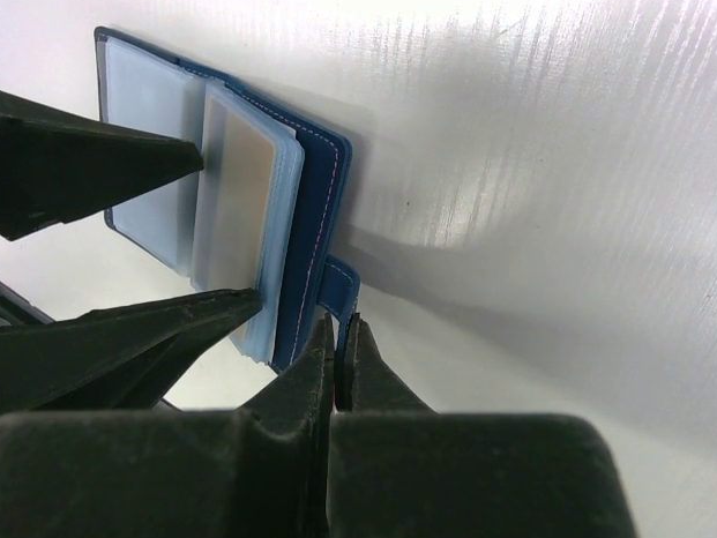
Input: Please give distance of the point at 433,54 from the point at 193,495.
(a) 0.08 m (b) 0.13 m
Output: b
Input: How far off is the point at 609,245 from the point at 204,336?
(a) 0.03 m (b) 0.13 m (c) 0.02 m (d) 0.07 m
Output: b
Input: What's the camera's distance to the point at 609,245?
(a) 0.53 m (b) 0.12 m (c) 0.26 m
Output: b
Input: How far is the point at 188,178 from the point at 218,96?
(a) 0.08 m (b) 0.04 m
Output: b
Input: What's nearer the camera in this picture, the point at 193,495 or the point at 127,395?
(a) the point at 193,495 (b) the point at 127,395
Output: a
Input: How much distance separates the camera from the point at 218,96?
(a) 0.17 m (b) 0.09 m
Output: a
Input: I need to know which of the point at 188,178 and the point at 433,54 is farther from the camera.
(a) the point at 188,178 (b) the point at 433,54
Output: a
